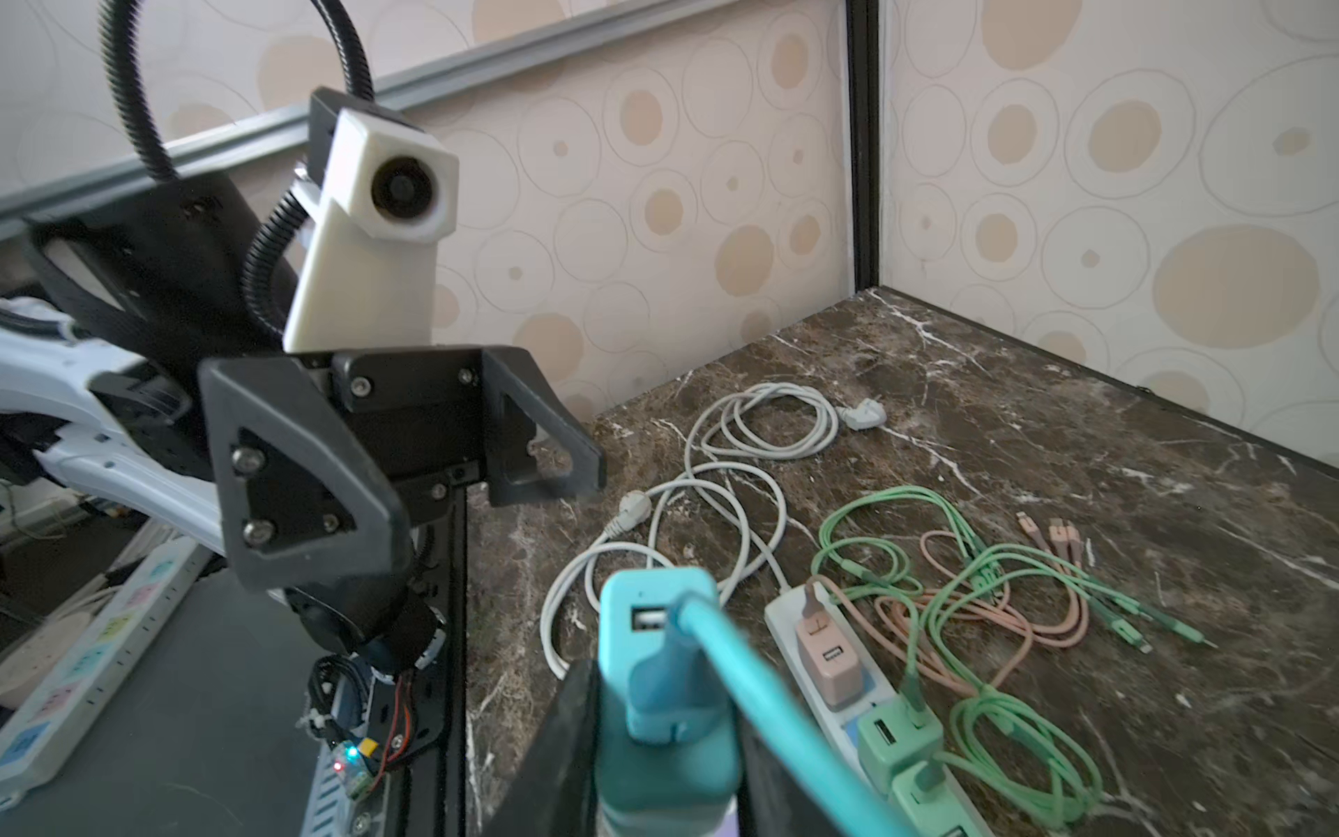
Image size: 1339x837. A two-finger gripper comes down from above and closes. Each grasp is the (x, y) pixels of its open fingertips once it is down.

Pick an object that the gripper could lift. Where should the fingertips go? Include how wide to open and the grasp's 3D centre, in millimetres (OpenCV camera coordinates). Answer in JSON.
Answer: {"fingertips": [[799, 435], [842, 460]], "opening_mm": 61, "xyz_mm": [169, 35, 527]}

